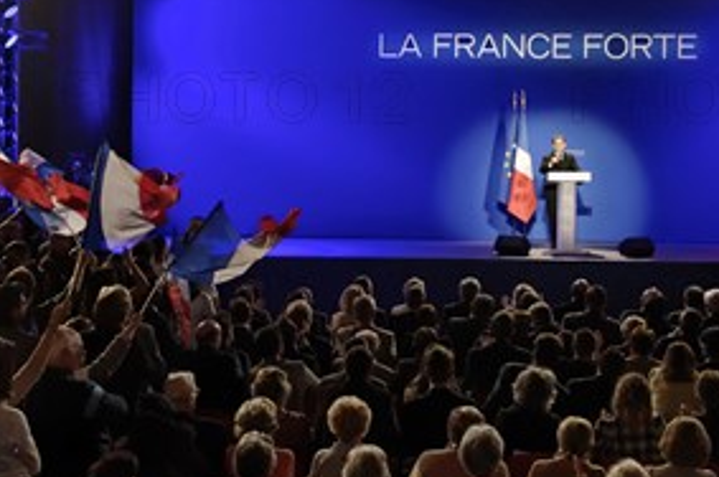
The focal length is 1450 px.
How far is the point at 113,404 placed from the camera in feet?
17.8

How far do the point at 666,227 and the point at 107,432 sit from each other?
41.3 feet

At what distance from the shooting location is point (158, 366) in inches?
272

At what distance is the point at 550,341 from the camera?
7.21 m

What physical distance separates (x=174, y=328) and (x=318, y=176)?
8931 millimetres

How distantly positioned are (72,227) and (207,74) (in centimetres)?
837

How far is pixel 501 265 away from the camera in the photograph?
13791 millimetres

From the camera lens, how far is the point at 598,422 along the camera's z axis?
6.60 metres

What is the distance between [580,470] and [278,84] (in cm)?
1229

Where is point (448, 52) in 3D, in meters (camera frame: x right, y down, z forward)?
(1.05, -2.21, 17.09)

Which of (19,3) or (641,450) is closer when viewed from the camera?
(641,450)

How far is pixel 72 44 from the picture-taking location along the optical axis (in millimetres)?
16730

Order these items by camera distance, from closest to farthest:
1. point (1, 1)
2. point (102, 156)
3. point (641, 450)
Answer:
1. point (641, 450)
2. point (102, 156)
3. point (1, 1)

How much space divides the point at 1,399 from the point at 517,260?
943 cm

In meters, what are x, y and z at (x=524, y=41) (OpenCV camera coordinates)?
(1.94, -2.32, 17.06)

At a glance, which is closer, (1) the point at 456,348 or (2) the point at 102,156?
(2) the point at 102,156

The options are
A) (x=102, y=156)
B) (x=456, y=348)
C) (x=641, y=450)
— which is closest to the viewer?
(x=641, y=450)

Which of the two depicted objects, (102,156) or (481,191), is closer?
(102,156)

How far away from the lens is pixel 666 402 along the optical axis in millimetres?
6696

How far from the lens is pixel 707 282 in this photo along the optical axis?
14.0 meters

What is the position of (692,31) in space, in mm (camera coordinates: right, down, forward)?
(3874, -2414, 16941)

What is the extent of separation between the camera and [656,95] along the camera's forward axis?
17.0 metres

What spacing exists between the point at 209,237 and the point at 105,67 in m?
10.1
